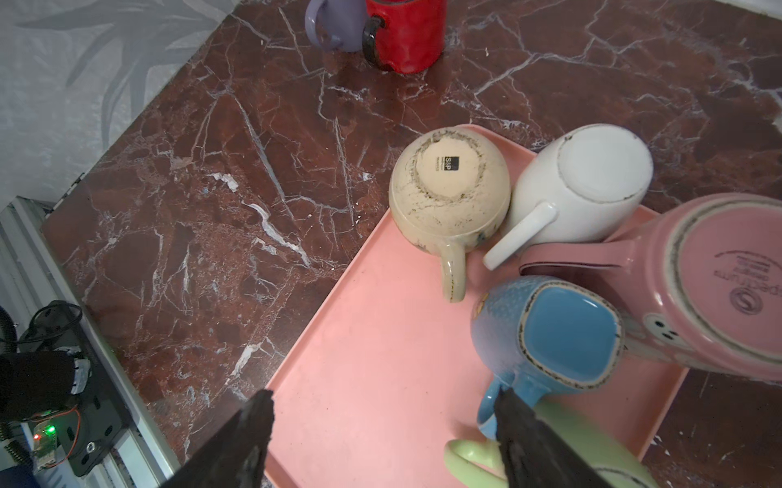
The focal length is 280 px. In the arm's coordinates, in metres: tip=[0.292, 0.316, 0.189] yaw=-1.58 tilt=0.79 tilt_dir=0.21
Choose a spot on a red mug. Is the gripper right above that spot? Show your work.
Red mug: at (403, 46)
Where the gripper would land: (417, 360)
Offset right in the picture ~ 0.001 m
Offset up in the picture ~ 0.307 m
Picture right, in the arm's axes = (cos(yaw), sin(yaw)) = (cos(-1.58), sin(-1.58)) = (-0.009, -1.000)
Picture up, in the arm's axes = (-sin(yaw), cos(yaw)) = (1.000, -0.009)
Move = offset right * picture right + offset up * picture up = 0.001 * (-0.009, -1.000) + 0.307 * (1.000, -0.009) = (0.307, -0.004) m
Goal = tip + move = (0.292, 0.316) + (0.307, -0.004) = (0.599, 0.312) m
Length of the move = sqrt(0.307**2 + (-0.004)**2) = 0.307 m
Lined up (within 0.02 m)? 0.307 >= 0.02, so no
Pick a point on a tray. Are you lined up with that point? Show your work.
Tray: at (378, 383)
Where the gripper would land: (417, 360)
Offset right in the picture ~ -0.038 m
Offset up in the picture ~ -0.019 m
Picture right, in the arm's axes = (cos(yaw), sin(yaw)) = (cos(-1.58), sin(-1.58)) = (-0.009, -1.000)
Picture up, in the arm's axes = (-sin(yaw), cos(yaw)) = (1.000, -0.009)
Move = offset right * picture right + offset up * picture up = -0.038 * (-0.009, -1.000) + (-0.019) * (1.000, -0.009) = (-0.019, 0.038) m
Goal = tip + move = (0.292, 0.316) + (-0.019, 0.038) = (0.273, 0.354) m
Length of the move = sqrt((-0.019)**2 + 0.038**2) = 0.042 m
Lined up (within 0.02 m)? 0.042 >= 0.02, so no
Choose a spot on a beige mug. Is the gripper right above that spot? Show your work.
Beige mug: at (449, 188)
Where the gripper would land: (417, 360)
Offset right in the picture ~ 0.035 m
Offset up in the picture ~ 0.116 m
Picture right, in the arm's axes = (cos(yaw), sin(yaw)) = (cos(-1.58), sin(-1.58)) = (-0.009, -1.000)
Picture up, in the arm's axes = (-sin(yaw), cos(yaw)) = (1.000, -0.009)
Move = offset right * picture right + offset up * picture up = 0.035 * (-0.009, -1.000) + 0.116 * (1.000, -0.009) = (0.116, -0.036) m
Goal = tip + move = (0.292, 0.316) + (0.116, -0.036) = (0.408, 0.280) m
Length of the move = sqrt(0.116**2 + (-0.036)**2) = 0.121 m
Lined up (within 0.02 m)? 0.121 >= 0.02, so no
